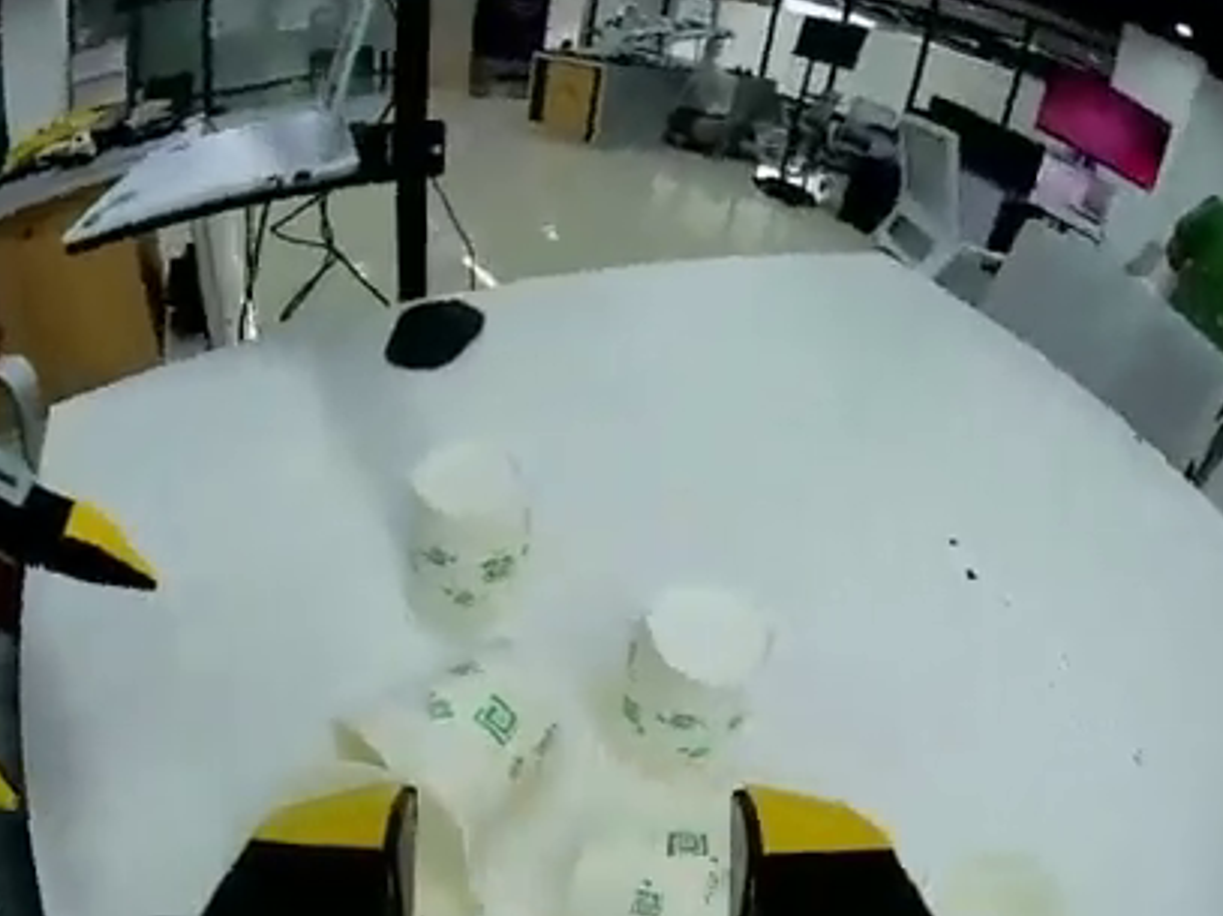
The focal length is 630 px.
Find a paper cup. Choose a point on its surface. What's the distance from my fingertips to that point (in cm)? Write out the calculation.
Where the fingertips would meet: pixel (621, 741), depth ≈ 12.8 cm
Paper cup: pixel (467, 494), depth ≈ 28.7 cm
Forward = object depth − fingertip depth = 28.7 − 12.8 = 15.9 cm
Right of the fingertips ≈ -5.8 cm
Down from the fingertips ≈ -5.1 cm
Total distance = √(forward² + right² + down²) = √(15.9² + (-5.8)² + (-5.1)²) = 17.7 cm
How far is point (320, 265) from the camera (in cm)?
236.5
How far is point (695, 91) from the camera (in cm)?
430.9
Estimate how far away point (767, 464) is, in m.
0.463
